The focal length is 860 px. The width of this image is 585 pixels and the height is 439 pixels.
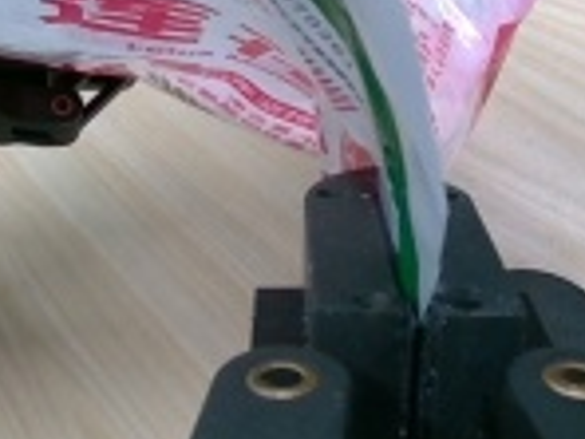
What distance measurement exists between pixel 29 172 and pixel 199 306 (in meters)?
0.119

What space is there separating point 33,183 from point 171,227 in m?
0.076

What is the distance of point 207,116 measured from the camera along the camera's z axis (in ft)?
1.167

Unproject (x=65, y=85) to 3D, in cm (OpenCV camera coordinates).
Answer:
(-5.4, -3.2, 20.5)

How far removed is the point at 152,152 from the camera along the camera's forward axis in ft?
1.146

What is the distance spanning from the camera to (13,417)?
11.27 inches

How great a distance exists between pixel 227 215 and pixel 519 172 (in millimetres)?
105

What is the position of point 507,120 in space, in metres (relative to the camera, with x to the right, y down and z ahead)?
(0.076, -0.035, 0.302)

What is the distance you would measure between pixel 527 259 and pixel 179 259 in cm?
12.1

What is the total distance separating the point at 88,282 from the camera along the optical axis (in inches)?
12.36

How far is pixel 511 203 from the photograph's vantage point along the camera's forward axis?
280 millimetres

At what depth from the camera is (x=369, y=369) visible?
7.9cm

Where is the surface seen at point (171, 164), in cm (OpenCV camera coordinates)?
(-4.7, -2.2, 34.1)

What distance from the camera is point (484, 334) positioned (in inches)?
3.04

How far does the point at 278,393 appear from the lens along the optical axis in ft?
0.232

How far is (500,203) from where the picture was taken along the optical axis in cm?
28.1
